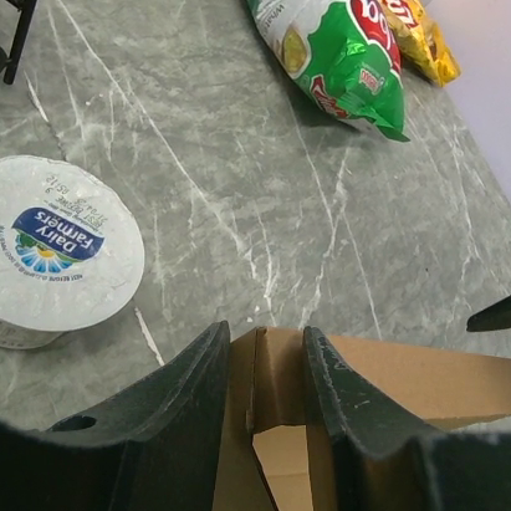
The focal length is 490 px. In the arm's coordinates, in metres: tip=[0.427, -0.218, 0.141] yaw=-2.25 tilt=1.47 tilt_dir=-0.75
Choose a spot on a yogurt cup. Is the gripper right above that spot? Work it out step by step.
Yogurt cup: at (41, 248)
Spot straight below the gripper: (265, 336)
Offset right in the picture ~ -0.062 m
Offset up in the picture ~ 0.042 m
Picture right, in the arm's axes = (cos(yaw), sin(yaw)) = (cos(-2.25), sin(-2.25)) = (-0.628, -0.778)
Picture up, in the arm's axes = (-sin(yaw), cos(yaw)) = (0.778, -0.628)
Move = offset right * picture right + offset up * picture up = -0.062 * (-0.628, -0.778) + 0.042 * (0.778, -0.628) = (0.072, 0.022) m
New position = tip + move = (0.427, -0.218) + (0.072, 0.022) = (0.499, -0.196) m
Distance to move = sqrt(0.072**2 + 0.022**2) = 0.075 m
Lined up (within 0.02 m)? 0.075 >= 0.02, so no
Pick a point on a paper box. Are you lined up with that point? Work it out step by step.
Paper box: at (450, 388)
Spot straight below the gripper: (265, 336)
Offset right in the picture ~ 0.086 m
Offset up in the picture ~ 0.002 m
Picture right, in the arm's axes = (cos(yaw), sin(yaw)) = (cos(-2.25), sin(-2.25)) = (-0.628, -0.778)
Picture up, in the arm's axes = (-sin(yaw), cos(yaw)) = (0.778, -0.628)
Move = offset right * picture right + offset up * picture up = 0.086 * (-0.628, -0.778) + 0.002 * (0.778, -0.628) = (-0.052, -0.068) m
New position = tip + move = (0.427, -0.218) + (-0.052, -0.068) = (0.375, -0.286) m
Distance to move = sqrt((-0.052)**2 + (-0.068)**2) = 0.086 m
Lined up (within 0.02 m)? 0.086 >= 0.02, so no
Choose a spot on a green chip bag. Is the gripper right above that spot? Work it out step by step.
Green chip bag: at (326, 27)
Spot straight below the gripper: (265, 336)
Offset right in the picture ~ 0.069 m
Offset up in the picture ~ 0.296 m
Picture right, in the arm's axes = (cos(yaw), sin(yaw)) = (cos(-2.25), sin(-2.25)) = (-0.628, -0.778)
Picture up, in the arm's axes = (-sin(yaw), cos(yaw)) = (0.778, -0.628)
Move = offset right * picture right + offset up * picture up = 0.069 * (-0.628, -0.778) + 0.296 * (0.778, -0.628) = (0.187, -0.240) m
New position = tip + move = (0.427, -0.218) + (0.187, -0.240) = (0.614, -0.458) m
Distance to move = sqrt(0.187**2 + (-0.240)**2) = 0.304 m
Lined up (within 0.02 m)? 0.304 >= 0.02, so no
